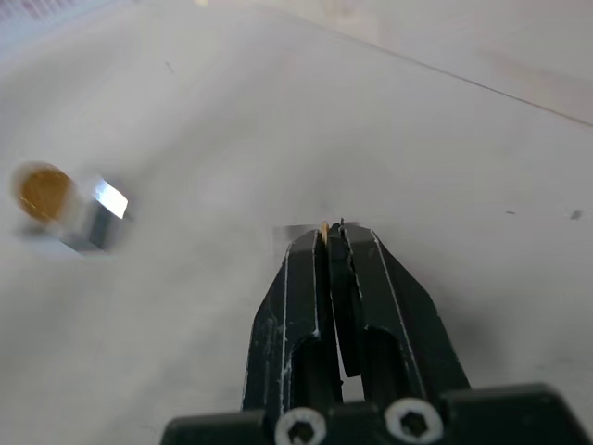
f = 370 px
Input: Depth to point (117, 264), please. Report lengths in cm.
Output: Its depth is about 14.5 cm.
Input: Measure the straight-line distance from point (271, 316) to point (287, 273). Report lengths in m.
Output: About 0.011 m.
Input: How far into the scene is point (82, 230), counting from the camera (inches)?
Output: Approximately 5.9 in.
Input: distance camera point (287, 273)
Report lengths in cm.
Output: I'd say 7.5 cm.
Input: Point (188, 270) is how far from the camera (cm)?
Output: Its depth is about 13.8 cm.
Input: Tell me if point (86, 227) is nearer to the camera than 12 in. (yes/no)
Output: Yes.
